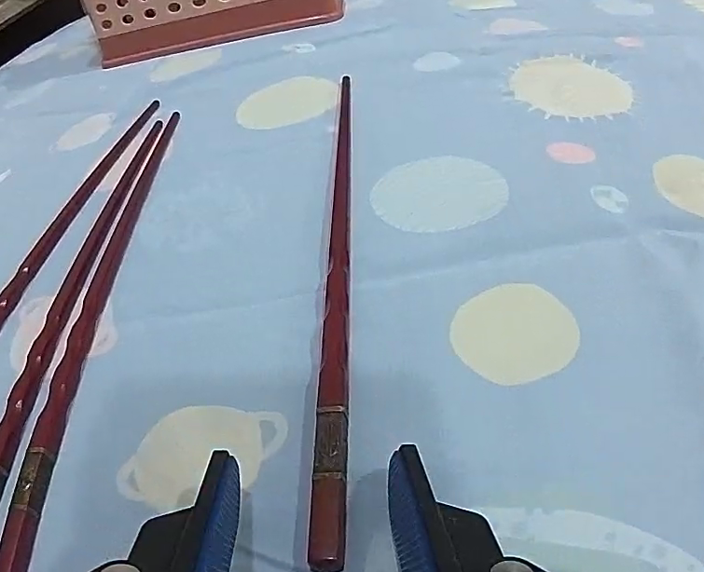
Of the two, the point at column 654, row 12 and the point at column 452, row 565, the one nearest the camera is the point at column 452, row 565.
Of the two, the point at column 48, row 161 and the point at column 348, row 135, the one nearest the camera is the point at column 348, row 135.
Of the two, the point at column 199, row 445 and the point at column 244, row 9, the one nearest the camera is the point at column 199, row 445.
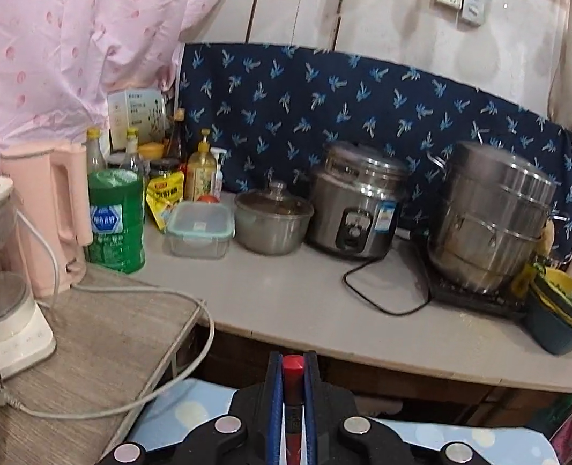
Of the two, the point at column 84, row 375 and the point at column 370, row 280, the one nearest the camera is the point at column 84, row 375.
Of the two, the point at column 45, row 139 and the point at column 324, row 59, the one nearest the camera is the point at column 45, row 139.
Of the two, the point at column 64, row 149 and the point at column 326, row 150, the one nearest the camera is the point at column 64, row 149.
